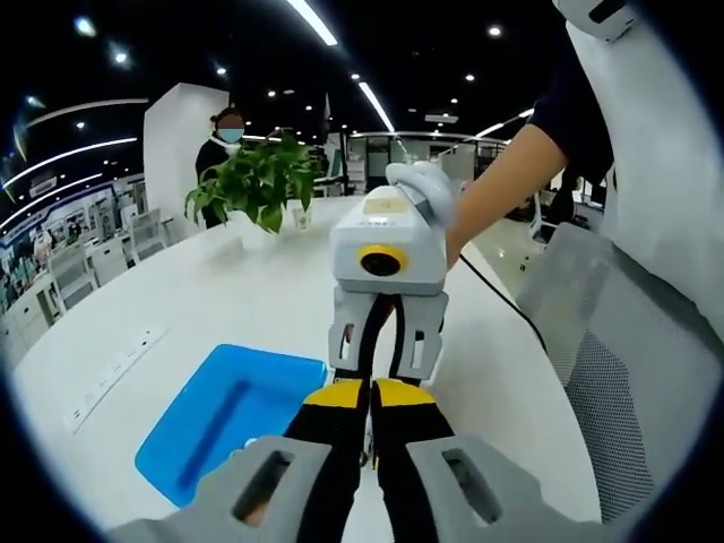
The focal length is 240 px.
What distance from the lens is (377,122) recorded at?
15.698ft

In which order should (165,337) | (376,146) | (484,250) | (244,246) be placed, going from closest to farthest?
(165,337) < (244,246) < (484,250) < (376,146)

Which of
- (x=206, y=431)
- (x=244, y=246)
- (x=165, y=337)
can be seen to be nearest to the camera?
(x=206, y=431)

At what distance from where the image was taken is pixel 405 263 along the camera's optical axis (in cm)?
13.5

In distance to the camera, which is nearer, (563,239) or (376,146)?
(563,239)

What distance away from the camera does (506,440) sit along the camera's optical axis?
0.476 ft

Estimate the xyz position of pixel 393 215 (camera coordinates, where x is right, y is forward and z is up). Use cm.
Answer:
(1.4, 12.6, 3.1)

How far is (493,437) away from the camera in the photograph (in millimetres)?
152

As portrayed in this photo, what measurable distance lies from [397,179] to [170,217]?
10.030 ft

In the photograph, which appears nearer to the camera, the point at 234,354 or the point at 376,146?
the point at 234,354

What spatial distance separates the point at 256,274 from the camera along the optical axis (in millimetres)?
489

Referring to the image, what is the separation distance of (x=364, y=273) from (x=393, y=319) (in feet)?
0.65

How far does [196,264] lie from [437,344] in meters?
0.69

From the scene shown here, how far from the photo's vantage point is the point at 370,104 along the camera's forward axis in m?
4.08

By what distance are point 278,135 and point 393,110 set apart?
5.06m

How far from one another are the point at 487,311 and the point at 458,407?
0.19 metres

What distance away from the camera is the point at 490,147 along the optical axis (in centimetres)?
487.2

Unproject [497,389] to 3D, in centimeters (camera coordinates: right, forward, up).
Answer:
(13.6, 20.1, -12.2)

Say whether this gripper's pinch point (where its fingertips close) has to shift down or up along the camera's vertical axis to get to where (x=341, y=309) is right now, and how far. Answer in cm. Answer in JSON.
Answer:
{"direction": "up", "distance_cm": 3.1}

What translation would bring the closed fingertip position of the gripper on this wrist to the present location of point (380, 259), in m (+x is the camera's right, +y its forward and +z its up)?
(0.004, 0.018, 0.066)

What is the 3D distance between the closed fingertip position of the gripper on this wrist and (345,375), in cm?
4.2

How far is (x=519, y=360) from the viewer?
0.763ft

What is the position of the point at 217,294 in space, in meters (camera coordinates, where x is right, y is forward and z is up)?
(-0.295, 0.407, -0.043)

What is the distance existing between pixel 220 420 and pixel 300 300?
24.4 cm

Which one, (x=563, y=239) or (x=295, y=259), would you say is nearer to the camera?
(x=563, y=239)

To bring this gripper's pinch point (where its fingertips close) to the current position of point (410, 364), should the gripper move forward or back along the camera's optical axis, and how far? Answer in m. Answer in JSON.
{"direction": "forward", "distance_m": 0.031}

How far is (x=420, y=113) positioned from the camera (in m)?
4.53
